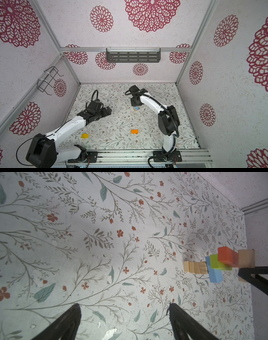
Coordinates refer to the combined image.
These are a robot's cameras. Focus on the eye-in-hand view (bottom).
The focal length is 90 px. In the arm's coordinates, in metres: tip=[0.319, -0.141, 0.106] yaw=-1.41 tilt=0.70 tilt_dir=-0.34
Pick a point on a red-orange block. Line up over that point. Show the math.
Red-orange block: pixel (227, 257)
Spot straight below the gripper: (105, 289)
Error right in the picture ≈ 0.227 m
Error up in the picture ≈ 0.059 m
Picture right, in the arm's axes = (cos(yaw), sin(yaw)) = (cos(-1.41), sin(-1.41)) = (0.160, -0.987)
Picture up, in the arm's axes = (-sin(yaw), cos(yaw)) = (0.987, 0.160)
Move = error right × picture right + error up × picture up = 0.227 × (0.160, -0.987) + 0.059 × (0.987, 0.160) = (0.095, -0.215) m
Target = tip + move = (0.319, -0.141) + (0.095, -0.215) = (0.414, -0.356) m
Distance to move = √(0.095² + (-0.215)²) = 0.235 m
Lined up already (within 0.02 m)? 0.235 ≥ 0.02, so no
